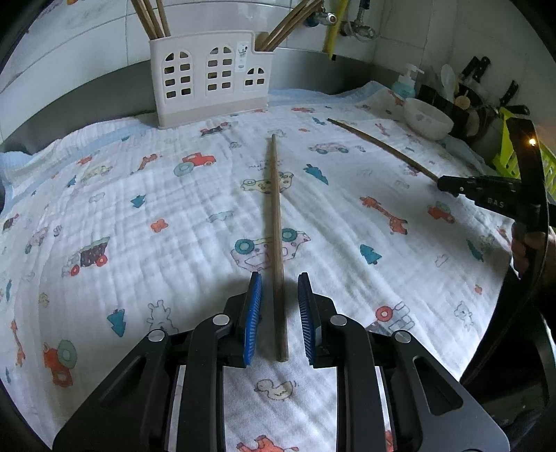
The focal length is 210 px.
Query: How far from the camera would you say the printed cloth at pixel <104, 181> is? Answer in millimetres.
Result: 178 mm
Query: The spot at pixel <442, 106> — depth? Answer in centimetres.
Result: 35.7 cm
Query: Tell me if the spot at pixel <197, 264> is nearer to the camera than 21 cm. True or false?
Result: true
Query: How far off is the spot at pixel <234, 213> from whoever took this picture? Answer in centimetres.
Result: 16.3 cm
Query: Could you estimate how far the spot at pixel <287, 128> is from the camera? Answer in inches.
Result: 11.0 in
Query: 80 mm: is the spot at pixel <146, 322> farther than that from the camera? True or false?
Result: true
